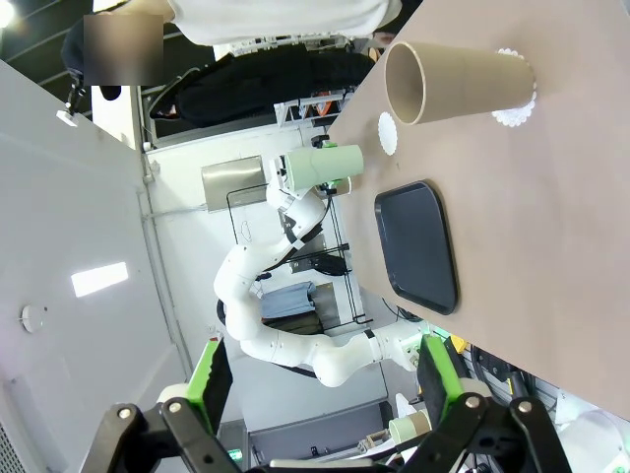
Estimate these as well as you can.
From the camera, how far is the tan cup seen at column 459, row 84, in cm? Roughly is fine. 29cm
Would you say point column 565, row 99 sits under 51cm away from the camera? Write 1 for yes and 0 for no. 1
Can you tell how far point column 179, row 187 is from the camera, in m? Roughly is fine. 4.27m
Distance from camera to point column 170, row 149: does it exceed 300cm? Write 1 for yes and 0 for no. 1
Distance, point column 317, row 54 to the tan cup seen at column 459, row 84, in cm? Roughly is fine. 243cm
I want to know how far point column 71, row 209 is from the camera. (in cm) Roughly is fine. 238cm
